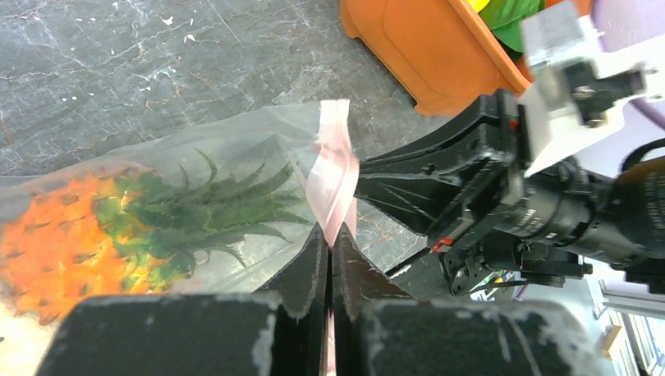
point (57,38) or point (360,50) farther away: point (360,50)
point (400,95)/point (242,158) farther from lens: point (400,95)
range point (242,158) to point (525,35): 0.287 m
depth reading for point (525,35): 0.158 m
range to point (107,219): 0.302 m
range to point (142,99): 0.338 m
